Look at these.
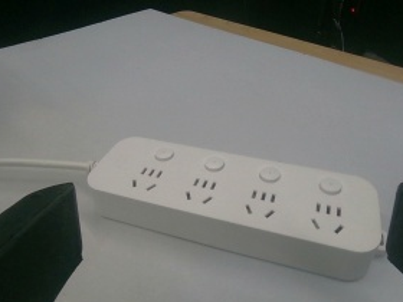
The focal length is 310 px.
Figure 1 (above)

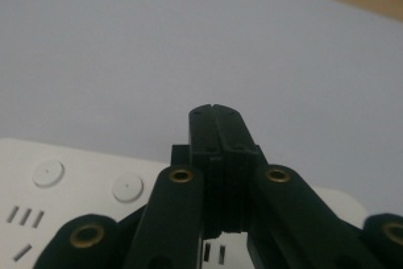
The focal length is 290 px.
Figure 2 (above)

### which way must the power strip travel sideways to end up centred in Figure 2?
Right

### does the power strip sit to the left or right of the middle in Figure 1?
Right

